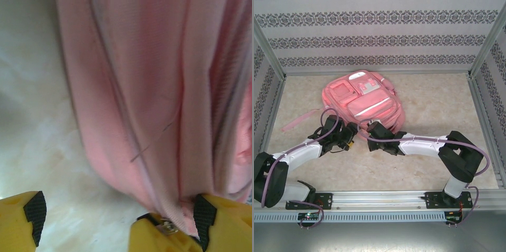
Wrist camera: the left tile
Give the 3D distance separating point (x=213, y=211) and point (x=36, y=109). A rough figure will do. 10 centimetres
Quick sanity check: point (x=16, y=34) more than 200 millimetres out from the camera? No
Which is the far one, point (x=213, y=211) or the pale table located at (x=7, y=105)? The pale table located at (x=7, y=105)
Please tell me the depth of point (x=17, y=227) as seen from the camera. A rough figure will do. 7 centimetres
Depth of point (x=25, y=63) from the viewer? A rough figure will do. 11 centimetres
